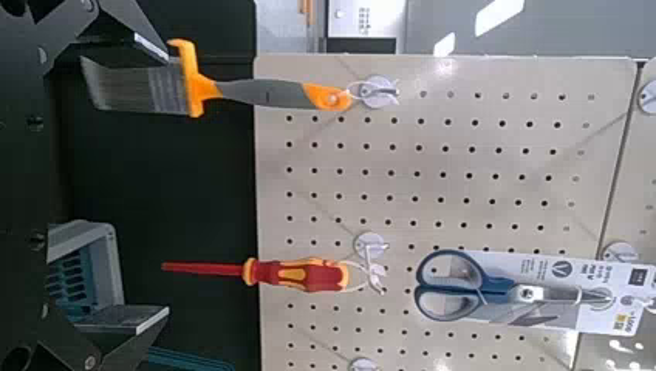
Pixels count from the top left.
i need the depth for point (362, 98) 36.0cm
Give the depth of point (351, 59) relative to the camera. 35.4cm
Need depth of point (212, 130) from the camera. 40.8cm
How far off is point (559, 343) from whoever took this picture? 41.3cm
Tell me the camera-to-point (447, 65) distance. 35.0cm
